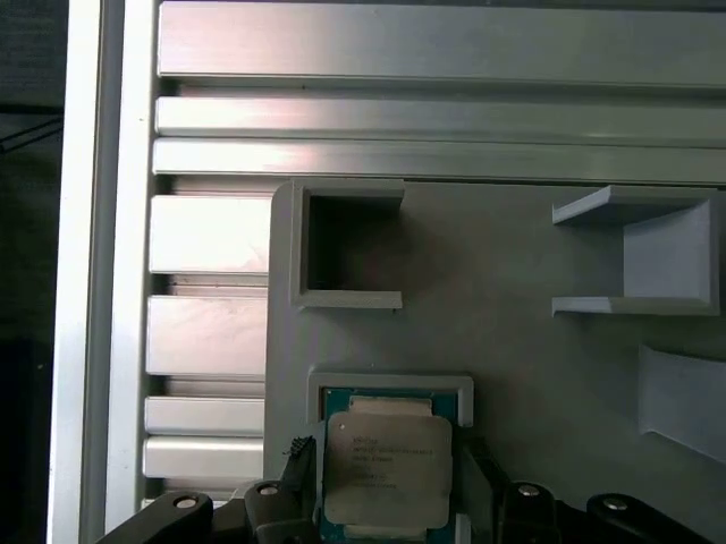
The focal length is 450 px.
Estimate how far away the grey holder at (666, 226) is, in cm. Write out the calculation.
Real size ≈ 3.8 cm
Edge pixels: (636, 187), (636, 313)
Size in pixels = 313 - 187 = 126 px
Depth = focal length × real size / size in pixels = 450 × 3.8 / 126 = 13.6 cm
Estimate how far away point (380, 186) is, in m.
0.136
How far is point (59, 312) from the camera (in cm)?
17.6
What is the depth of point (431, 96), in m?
0.182
